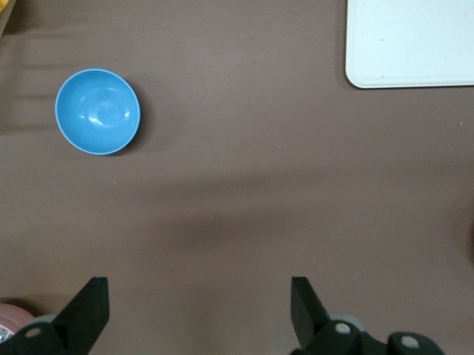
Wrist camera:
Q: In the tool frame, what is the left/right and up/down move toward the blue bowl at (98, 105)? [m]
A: It's 0.197 m to the left and 0.134 m up in the gripper's frame.
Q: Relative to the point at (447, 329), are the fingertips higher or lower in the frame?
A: The fingertips are higher in the frame.
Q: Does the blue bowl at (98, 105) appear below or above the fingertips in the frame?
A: The blue bowl at (98, 105) appears above the fingertips in the frame.
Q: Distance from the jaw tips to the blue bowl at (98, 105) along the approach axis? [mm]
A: 371 mm.
